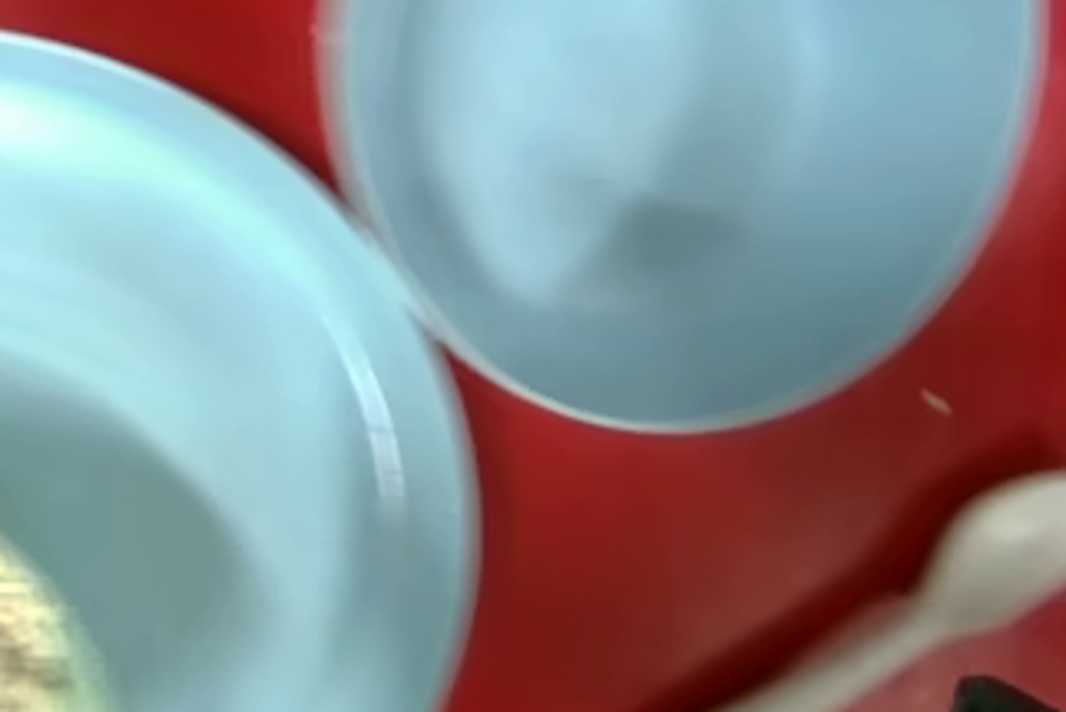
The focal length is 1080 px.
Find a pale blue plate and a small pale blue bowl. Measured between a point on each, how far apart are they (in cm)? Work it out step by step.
Pale blue plate: at (28, 283), depth: about 19.5 cm
Small pale blue bowl: at (693, 71), depth: about 21.5 cm
Difference in the image plane: about 13.3 cm
Depth difference = 21.5 - 19.5 = 2.0 cm
Total distance = sqrt(difference in the image plane^2 + depth difference^2) = sqrt(13.3^2 + 2.0^2) = 13.4 cm
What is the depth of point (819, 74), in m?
0.215
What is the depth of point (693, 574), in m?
0.245
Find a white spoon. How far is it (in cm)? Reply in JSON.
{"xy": [859, 667], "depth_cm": 25.6}
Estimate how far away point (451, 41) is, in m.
0.203
